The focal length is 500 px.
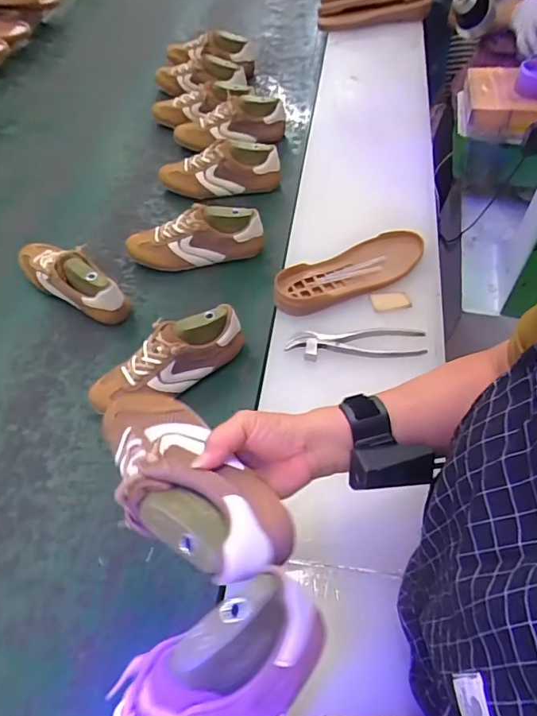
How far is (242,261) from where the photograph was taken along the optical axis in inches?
35.60

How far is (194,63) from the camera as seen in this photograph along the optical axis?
121.1 centimetres

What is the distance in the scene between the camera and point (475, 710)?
245 millimetres

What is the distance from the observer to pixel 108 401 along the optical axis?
691 millimetres

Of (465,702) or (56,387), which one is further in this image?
(56,387)

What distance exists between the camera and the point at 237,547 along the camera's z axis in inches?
13.31

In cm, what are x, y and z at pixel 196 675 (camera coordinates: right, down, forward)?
(-4.3, 19.0, 28.8)

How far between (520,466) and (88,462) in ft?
1.871

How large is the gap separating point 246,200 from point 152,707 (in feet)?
2.959

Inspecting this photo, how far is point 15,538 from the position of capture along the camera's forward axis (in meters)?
0.612

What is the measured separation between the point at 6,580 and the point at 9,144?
102.8 centimetres

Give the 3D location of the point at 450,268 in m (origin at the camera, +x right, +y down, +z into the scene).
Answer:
(0.378, -0.184, 1.043)

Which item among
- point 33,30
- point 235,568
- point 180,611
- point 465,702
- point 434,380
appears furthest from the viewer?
point 33,30

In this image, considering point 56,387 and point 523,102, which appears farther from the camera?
point 523,102

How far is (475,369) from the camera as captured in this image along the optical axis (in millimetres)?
447

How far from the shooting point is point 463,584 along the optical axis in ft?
0.897

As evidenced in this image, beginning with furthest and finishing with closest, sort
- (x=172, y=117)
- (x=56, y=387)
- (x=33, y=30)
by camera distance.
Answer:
(x=33, y=30) > (x=172, y=117) > (x=56, y=387)

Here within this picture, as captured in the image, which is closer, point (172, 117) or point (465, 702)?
point (465, 702)

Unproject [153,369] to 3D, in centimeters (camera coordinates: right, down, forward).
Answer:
(-16.1, 1.6, 69.8)

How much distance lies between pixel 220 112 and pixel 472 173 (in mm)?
537

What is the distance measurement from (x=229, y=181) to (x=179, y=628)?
790mm

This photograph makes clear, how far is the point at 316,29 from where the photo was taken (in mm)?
1385

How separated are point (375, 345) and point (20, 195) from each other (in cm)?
84.6
